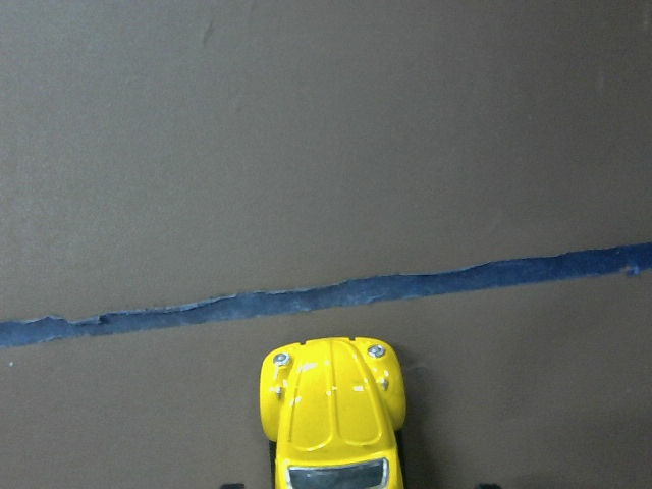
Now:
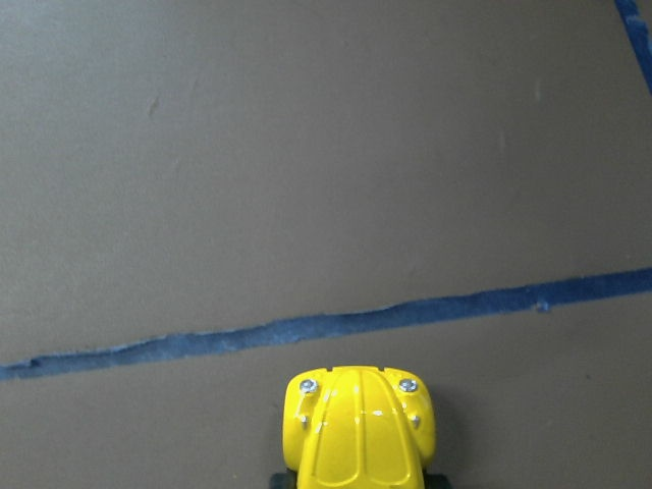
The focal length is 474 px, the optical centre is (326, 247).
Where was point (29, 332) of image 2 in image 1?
[93, 287]
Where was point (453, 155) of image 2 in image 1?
[547, 96]
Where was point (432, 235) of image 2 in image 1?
[519, 190]
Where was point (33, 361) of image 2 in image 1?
[101, 316]
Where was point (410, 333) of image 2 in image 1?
[490, 295]
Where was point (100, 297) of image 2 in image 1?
[164, 252]
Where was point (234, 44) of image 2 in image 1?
out of view
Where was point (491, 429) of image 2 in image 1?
[568, 394]
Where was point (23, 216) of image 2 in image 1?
[75, 161]
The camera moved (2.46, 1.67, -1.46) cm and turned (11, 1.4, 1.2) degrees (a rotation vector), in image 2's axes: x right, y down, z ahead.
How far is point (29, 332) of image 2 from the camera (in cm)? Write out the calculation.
Match in image 1: (93, 287)
Lens distortion: small
Corrected for the turn = (93, 287) rotated by (-11, -1.4, -1.2) degrees = (71, 388)
Disparity in y = 388 - 332 = 56 px
Pixels from centre = 388 - 247 = 141 px
Depth = (focal length × move down - pixels from centre × move ahead) / disparity = (474 × 1.67 - 141 × (-1.46)) / 56 = (791.58 - (-205.86)) / 56 = 997.44 / 56 = 17.8 cm
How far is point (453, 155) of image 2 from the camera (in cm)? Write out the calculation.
Match in image 1: (547, 96)
Lens distortion: small
Corrected for the turn = (547, 96) rotated by (-11, -1.4, -1.2) degrees = (522, 188)
Disparity in x = 522 - 453 = 69 px
Pixels from centre = 522 - 326 = 196 px
Depth = (focal length × move right - pixels from centre × move ahead) / disparity = (474 × 2.46 - 196 × (-1.46)) / 69 = (1166.04 - (-286.16)) / 69 = 1452.2 / 69 = 21.0 cm
